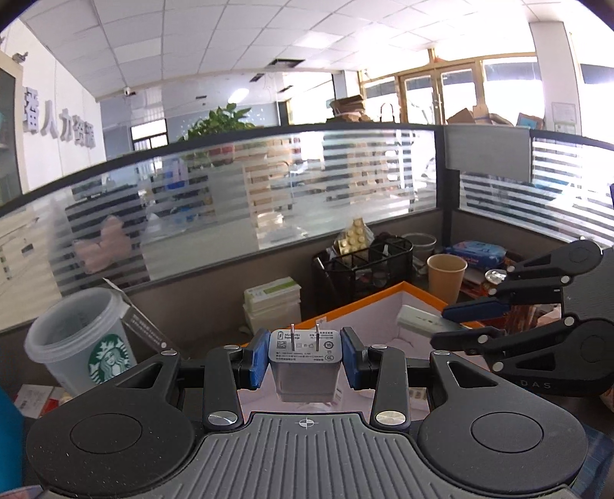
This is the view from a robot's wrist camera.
1. Let me know the depth of point (183, 102).
4.105m
2. Let me know the depth of point (358, 79).
4.775m
3. Let me know the depth of point (245, 260).
0.495m
